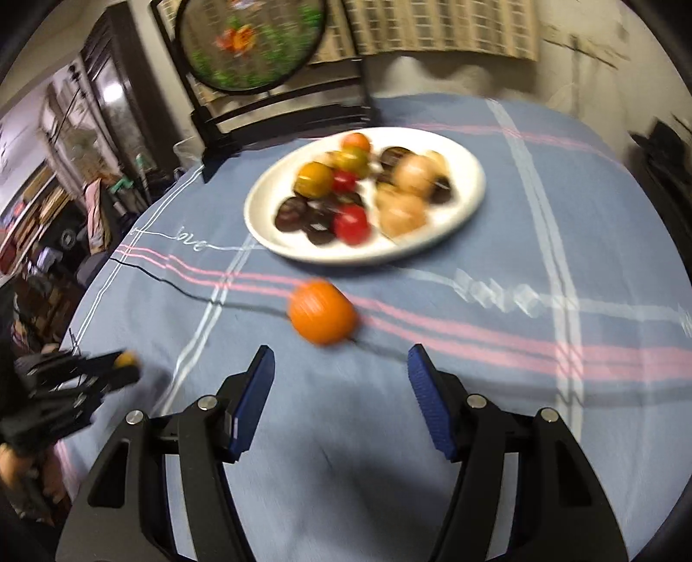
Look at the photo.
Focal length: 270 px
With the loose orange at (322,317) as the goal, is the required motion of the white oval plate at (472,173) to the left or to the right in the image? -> Left
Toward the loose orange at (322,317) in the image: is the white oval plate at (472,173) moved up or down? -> Down
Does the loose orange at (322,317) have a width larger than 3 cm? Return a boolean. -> True
